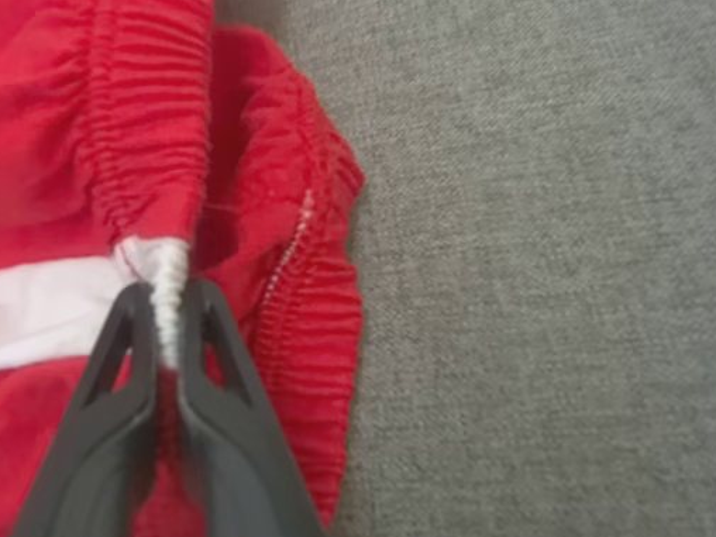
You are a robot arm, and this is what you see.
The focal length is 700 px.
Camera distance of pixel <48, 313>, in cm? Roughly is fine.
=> around 12 centimetres
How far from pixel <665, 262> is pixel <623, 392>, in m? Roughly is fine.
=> around 0.02 metres
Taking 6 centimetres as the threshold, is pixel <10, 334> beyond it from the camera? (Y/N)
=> Y
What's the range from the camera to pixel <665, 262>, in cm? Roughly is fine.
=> around 12 centimetres
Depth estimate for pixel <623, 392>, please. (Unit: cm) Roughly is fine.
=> around 11 centimetres
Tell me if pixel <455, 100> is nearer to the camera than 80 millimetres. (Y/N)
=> N
